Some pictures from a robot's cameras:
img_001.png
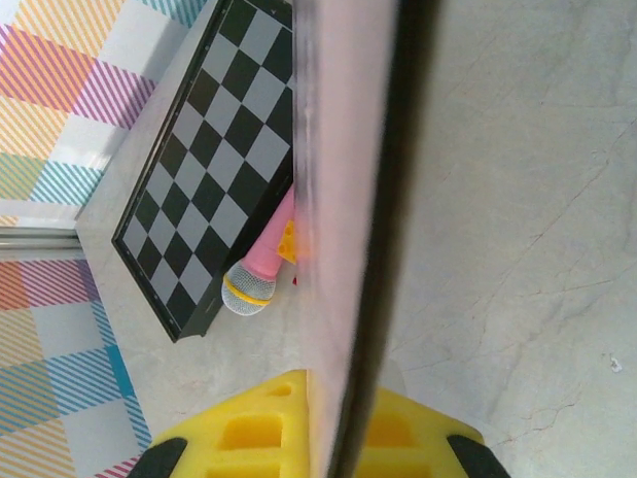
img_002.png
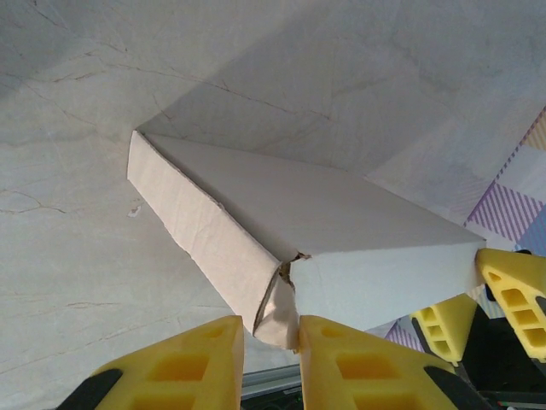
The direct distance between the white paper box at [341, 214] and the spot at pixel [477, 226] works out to 64.5 centimetres.
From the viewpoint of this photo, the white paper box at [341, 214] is 15.4 centimetres away.
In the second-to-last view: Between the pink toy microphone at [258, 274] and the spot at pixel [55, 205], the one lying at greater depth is the spot at pixel [55, 205].
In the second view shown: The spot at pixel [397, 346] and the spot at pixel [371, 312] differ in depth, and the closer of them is the spot at pixel [397, 346].
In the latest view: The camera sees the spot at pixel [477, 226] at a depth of 66.8 centimetres.
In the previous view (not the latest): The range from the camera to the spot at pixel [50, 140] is 54.2 centimetres.
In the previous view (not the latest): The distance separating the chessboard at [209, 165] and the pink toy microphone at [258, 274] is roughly 13.0 centimetres.
